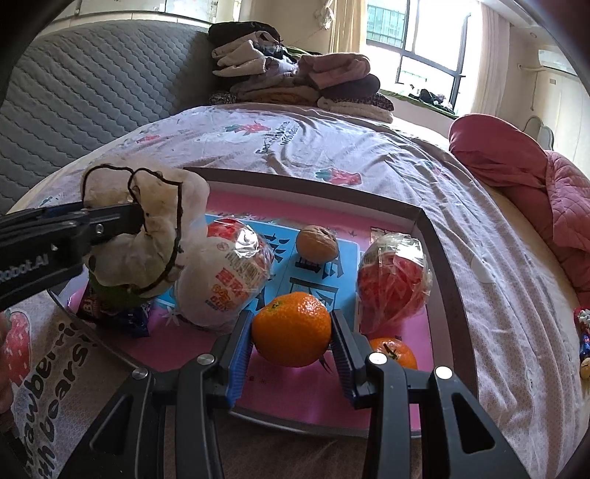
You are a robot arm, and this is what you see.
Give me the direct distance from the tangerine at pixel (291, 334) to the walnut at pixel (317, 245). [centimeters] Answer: 9.0 cm
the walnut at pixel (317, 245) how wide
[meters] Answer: 0.035 m
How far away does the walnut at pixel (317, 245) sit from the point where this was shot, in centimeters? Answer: 17.2 cm
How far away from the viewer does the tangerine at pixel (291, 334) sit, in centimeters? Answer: 9.6 cm
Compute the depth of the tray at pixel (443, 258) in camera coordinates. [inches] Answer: 6.5 in
